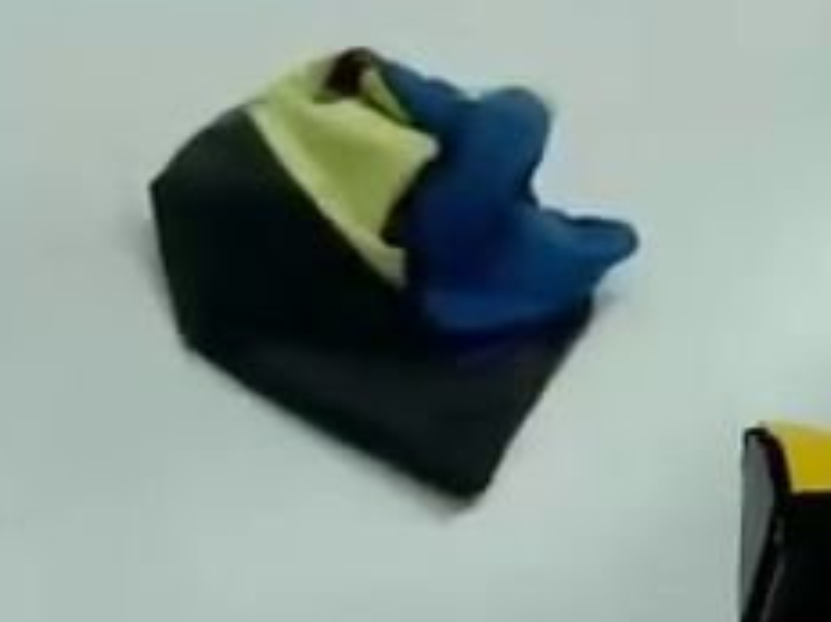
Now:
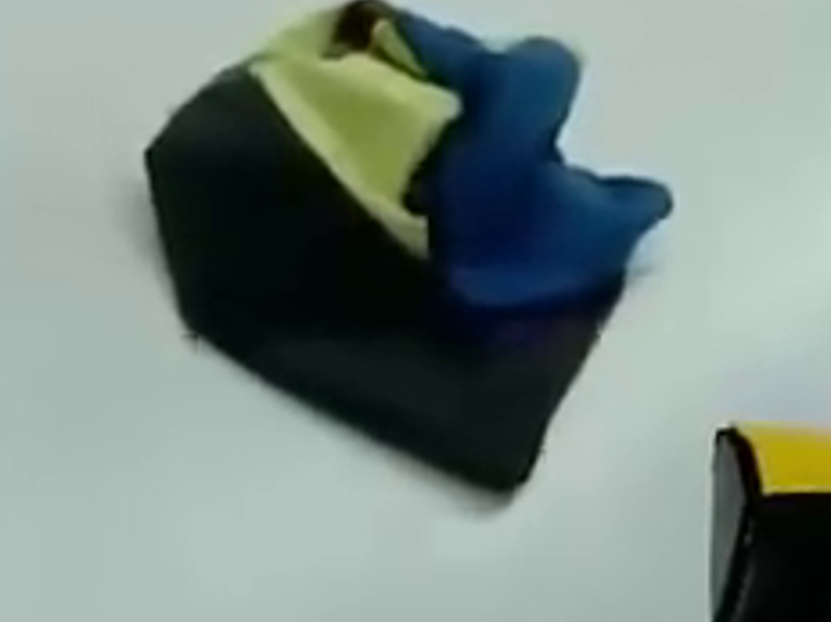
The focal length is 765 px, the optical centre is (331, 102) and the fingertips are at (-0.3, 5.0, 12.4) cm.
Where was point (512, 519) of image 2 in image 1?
[473, 526]
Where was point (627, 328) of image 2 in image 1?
[592, 352]
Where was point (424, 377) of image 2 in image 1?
[400, 394]
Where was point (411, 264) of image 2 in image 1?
[389, 290]
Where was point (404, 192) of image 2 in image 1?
[383, 225]
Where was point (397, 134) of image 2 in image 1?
[379, 174]
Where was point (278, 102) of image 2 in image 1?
[272, 142]
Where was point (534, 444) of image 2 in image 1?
[496, 456]
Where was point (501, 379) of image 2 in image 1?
[470, 396]
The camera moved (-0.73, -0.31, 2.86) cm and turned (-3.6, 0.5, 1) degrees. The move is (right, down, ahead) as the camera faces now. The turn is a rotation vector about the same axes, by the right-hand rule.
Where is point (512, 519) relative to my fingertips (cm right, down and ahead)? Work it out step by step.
In image 1: (473, 526)
Lens distortion: large, but it mostly cancels out here
Without the rotation = (473, 526) rotated by (3.6, -0.5, -1) degrees = (468, 462)
Disparity in y = 462 − 519 = -57 px
Pixels from centre = 462 − 102 = 360 px
Depth = (focal length × move down − pixels from centre × move ahead) ÷ disparity = (765 × (-0.31) − 360 × 2.86) ÷ (-57) = (-237.15 − 1029.6) ÷ (-57) = -1266.75 ÷ (-57) = 22.2 cm
Right of the camera ≈ 6.0 cm
Down from the camera ≈ 13.8 cm
Offset = (right, down, depth) − fingertips = (6.0, 13.8, 22.2) − (-0.3, 5.0, 12.4) = (6.3, 8.8, 9.8) cm
Between the fingers? no
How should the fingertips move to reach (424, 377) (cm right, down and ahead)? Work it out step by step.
In image 1: (400, 394)
Lens distortion: too large to triangulate
Estimated depth ≈ 25.6 cm
Right of the camera ≈ 3.3 cm
Down from the camera ≈ 9.7 cm
Offset = (right, down, depth) − fingertips = (3.3, 9.7, 25.6) − (-0.3, 5.0, 12.4) = (3.6, 4.7, 13.2) cm
Between the fingers? no
